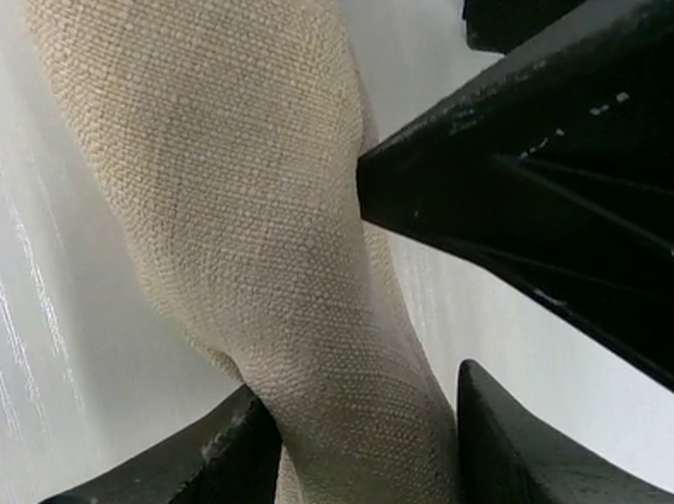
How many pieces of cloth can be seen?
One piece
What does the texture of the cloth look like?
It has a coarse, visible weave with small raised threads.
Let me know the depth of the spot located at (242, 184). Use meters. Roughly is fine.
Roughly 0.11 m
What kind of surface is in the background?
A smooth, pale whitish surface
